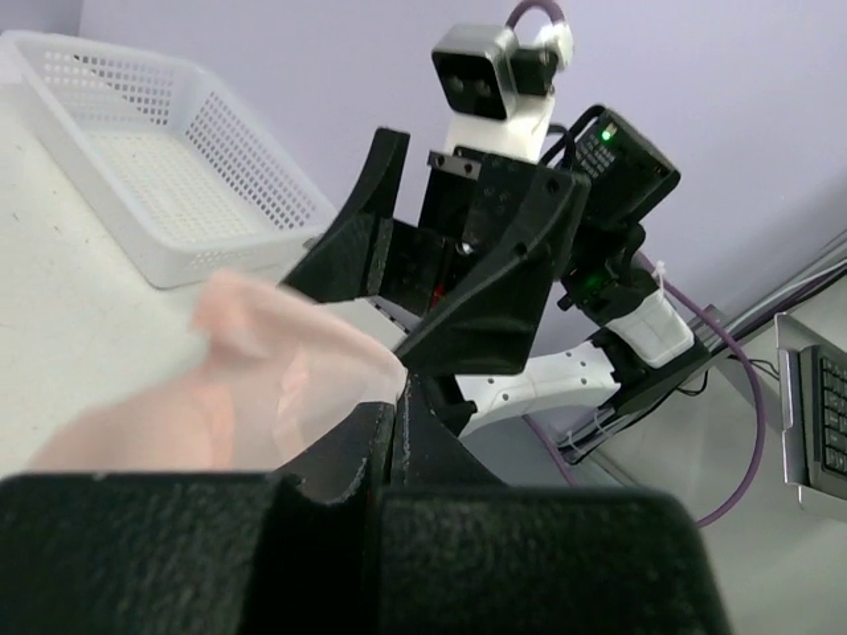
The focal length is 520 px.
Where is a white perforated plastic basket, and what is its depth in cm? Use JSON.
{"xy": [192, 185], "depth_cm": 71.3}
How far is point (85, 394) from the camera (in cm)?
45.3
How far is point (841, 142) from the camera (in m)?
0.535
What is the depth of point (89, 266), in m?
0.540
